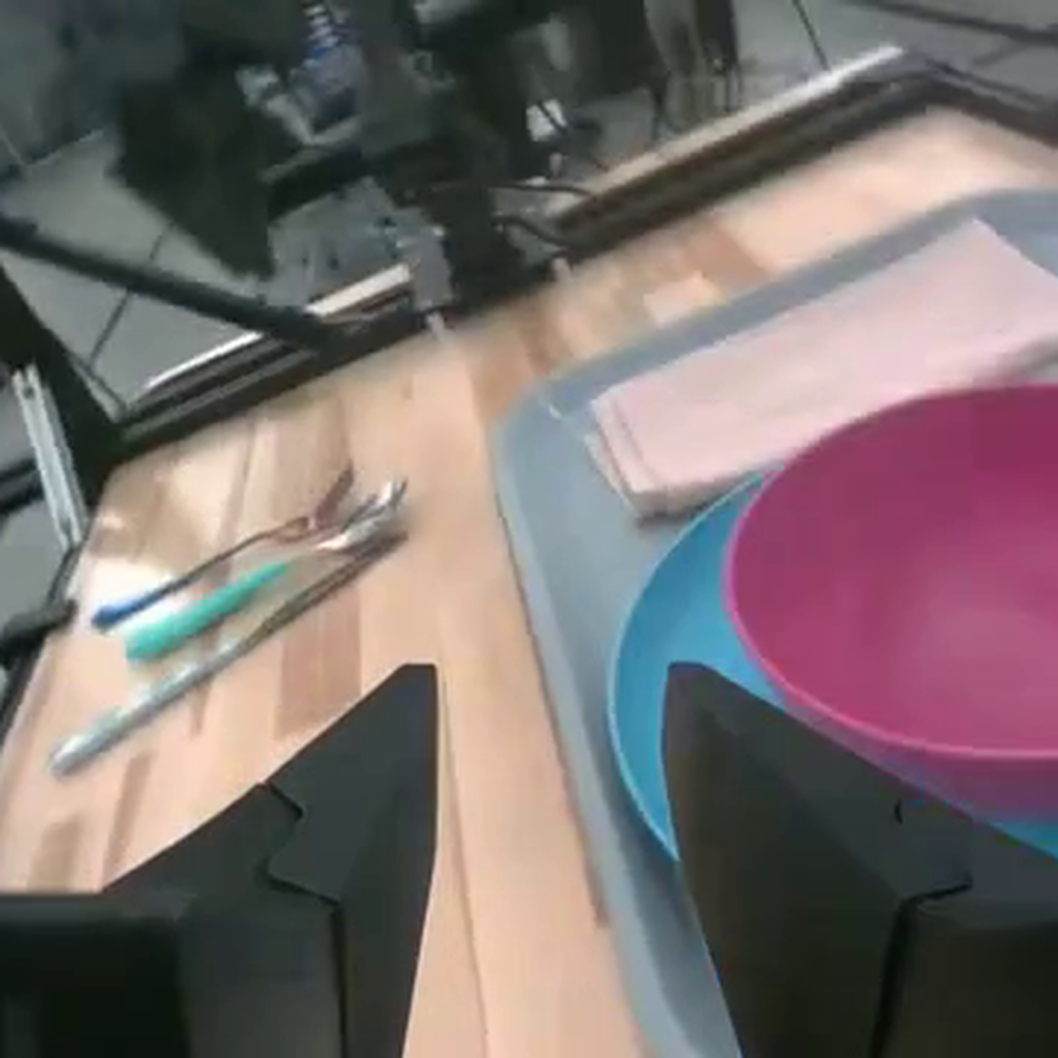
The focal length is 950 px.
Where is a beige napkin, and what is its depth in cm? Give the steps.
Pixel: (962, 312)
Edges: (601, 458), (1050, 275)
Apparent size = sqrt((1050 - 601)**2 + (458 - 275)**2) = 485 px
Real size ~ 24.1 cm
Depth = focal length * real size / apparent size = 950 * 24.1 / 485 = 47.2 cm
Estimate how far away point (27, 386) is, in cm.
76.1
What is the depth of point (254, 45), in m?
0.488
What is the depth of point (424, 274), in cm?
75.8
